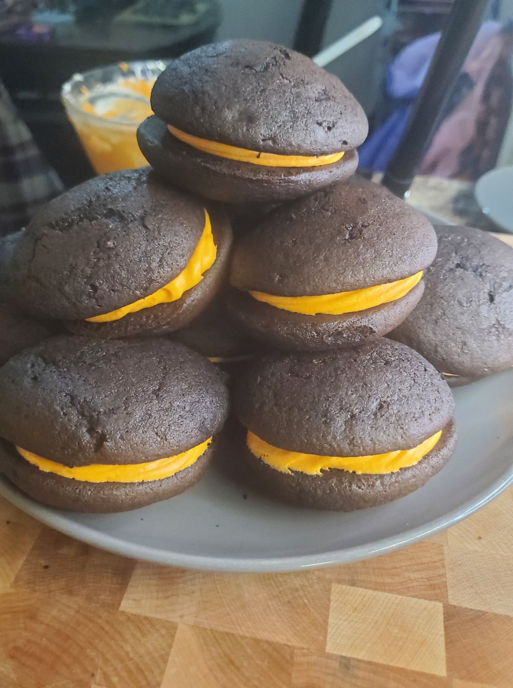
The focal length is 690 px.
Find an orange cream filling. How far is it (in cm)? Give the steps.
Position in the image: (338, 461)
Edges: (251, 453), (425, 455)
Apparent size = √((425 − 251)² + (455 − 453)²) = 174 px
True size ≈ 6.4 cm
Depth = focal length × true size / apparent size = 690 × 6.4 / 174 = 25.4 cm
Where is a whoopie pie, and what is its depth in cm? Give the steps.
Position in the image: (251, 124)
Edges: (148, 118), (366, 131)
Apparent size = √((366 − 148)² + (131 − 118)²) = 218 px
True size ≈ 8.3 cm
Depth = focal length × true size / apparent size = 690 × 8.3 / 218 = 26.3 cm
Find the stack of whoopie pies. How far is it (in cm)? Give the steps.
Position in the image: (244, 305)
Edges: (0, 377), (485, 237)
Apparent size = √((485 − 0)² + (377 − 237)²) = 505 px
True size ≈ 19.2 cm
Depth = focal length × true size / apparent size = 690 × 19.2 / 505 = 26.2 cm
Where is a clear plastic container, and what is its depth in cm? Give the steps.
Position in the image: (112, 111)
Edges: (98, 173), (121, 62)
Apparent size = √((121 − 98)² + (173 − 62)²) = 113 px
True size ≈ 7.2 cm
Depth = focal length × true size / apparent size = 690 × 7.2 / 113 = 44.0 cm
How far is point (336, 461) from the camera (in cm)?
25.3
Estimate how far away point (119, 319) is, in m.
0.26
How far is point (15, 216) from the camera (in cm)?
46.8
